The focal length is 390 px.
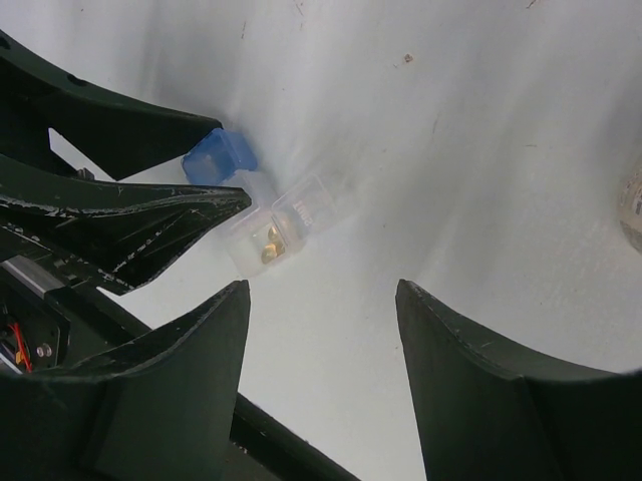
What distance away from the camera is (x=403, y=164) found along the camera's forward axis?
0.665 feet

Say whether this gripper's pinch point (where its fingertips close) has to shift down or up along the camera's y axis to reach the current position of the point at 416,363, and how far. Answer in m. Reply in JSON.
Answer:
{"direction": "down", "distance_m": 0.019}

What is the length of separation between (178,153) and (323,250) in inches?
4.33

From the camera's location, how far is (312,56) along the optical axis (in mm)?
215

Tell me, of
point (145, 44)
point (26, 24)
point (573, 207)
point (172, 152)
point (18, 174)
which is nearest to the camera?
point (18, 174)

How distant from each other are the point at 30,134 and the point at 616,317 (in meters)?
0.286

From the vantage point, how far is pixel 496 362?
0.238 ft

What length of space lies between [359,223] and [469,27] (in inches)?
4.27

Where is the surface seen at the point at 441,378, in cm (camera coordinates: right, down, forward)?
(2.7, 3.2, 9.1)

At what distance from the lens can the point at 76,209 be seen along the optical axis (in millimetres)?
159

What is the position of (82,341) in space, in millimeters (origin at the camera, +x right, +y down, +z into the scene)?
(-226, 92, 362)

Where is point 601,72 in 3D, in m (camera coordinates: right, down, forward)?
(0.113, -0.070, 0.159)

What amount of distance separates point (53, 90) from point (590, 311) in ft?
0.895

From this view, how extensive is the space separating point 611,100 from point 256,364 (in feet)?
0.814

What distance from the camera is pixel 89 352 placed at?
359 mm

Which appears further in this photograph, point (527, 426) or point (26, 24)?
point (26, 24)

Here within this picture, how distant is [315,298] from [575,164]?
15.2 cm

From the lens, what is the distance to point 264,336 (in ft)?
0.877

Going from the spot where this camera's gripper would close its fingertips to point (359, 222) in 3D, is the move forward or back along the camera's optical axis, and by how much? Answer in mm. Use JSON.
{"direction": "forward", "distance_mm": 71}

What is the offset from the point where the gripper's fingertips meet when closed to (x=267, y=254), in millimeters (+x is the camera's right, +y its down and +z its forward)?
(-35, -10, 95)

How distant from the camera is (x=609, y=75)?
158 millimetres

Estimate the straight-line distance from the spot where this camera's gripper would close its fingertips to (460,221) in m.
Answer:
0.087

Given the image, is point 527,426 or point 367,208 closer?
point 527,426

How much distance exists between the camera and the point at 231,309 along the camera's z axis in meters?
0.117

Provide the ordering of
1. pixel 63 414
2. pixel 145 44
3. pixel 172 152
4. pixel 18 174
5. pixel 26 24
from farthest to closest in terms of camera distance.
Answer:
pixel 26 24 > pixel 145 44 > pixel 172 152 > pixel 18 174 > pixel 63 414

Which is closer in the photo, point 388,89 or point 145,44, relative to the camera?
point 388,89

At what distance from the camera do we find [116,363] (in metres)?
0.072
